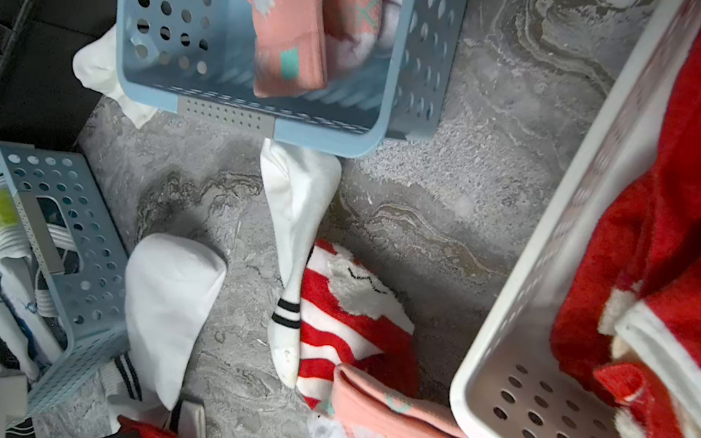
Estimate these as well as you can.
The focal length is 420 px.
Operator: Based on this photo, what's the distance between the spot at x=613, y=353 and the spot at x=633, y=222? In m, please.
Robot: 0.061 m
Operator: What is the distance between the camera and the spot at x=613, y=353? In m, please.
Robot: 0.159 m
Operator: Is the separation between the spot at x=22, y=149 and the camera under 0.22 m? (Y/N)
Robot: N
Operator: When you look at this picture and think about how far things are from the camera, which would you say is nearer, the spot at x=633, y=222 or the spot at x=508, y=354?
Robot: the spot at x=633, y=222
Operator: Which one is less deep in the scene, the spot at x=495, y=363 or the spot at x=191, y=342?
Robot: the spot at x=495, y=363
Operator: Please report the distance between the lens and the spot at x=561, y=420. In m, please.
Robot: 0.193 m
